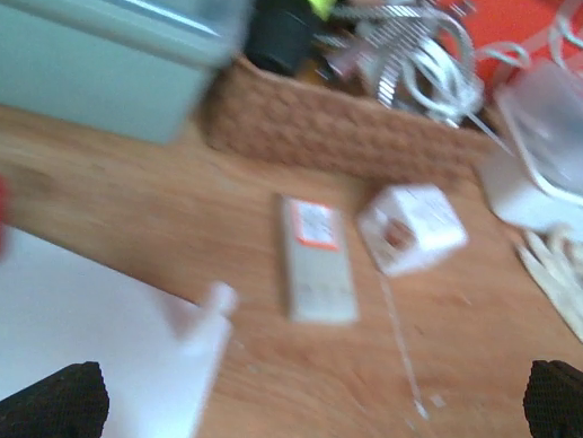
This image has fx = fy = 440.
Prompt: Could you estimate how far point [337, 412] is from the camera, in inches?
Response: 11.0

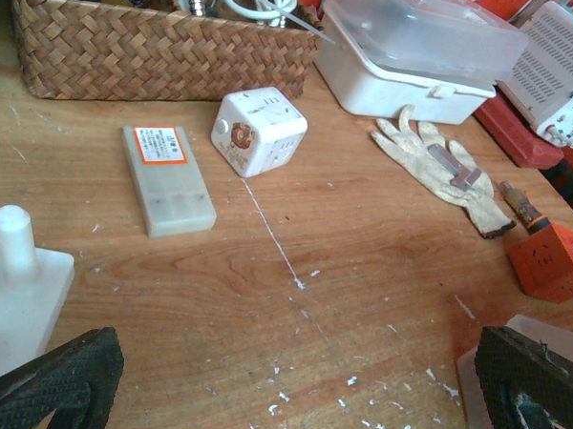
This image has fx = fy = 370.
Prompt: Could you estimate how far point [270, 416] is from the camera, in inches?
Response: 8.8

